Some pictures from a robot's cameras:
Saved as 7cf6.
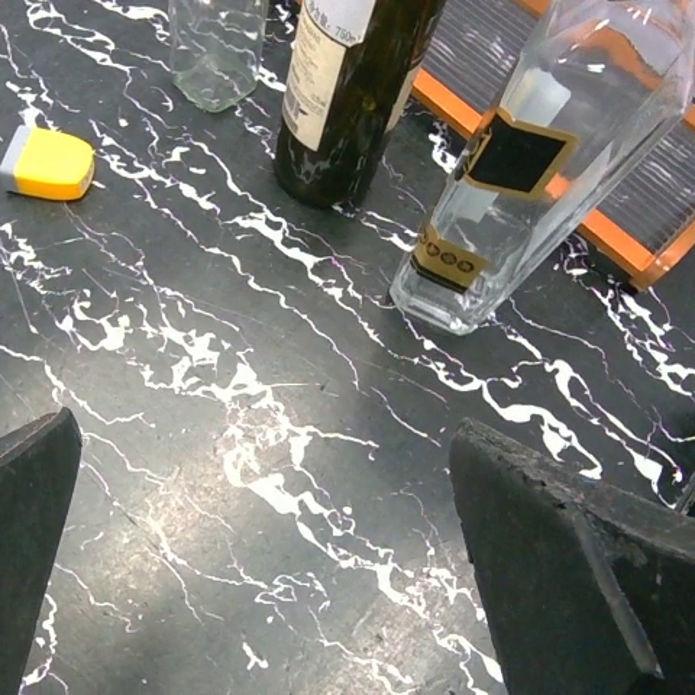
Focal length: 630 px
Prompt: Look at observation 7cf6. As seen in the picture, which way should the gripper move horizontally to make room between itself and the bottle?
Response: Left.

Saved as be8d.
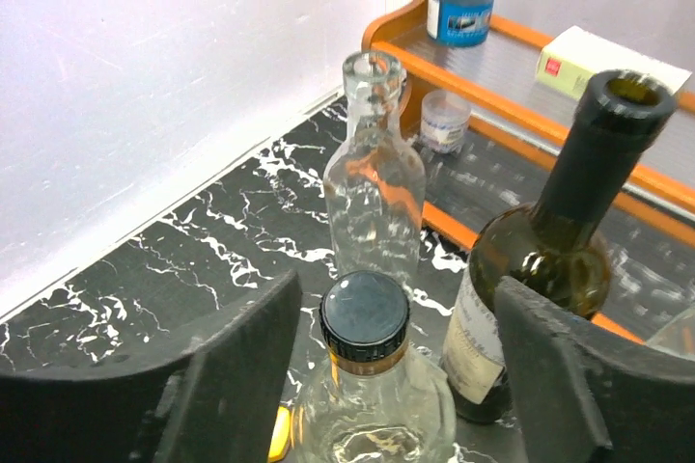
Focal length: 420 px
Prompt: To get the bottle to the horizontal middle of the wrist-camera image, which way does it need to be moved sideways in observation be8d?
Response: Left.

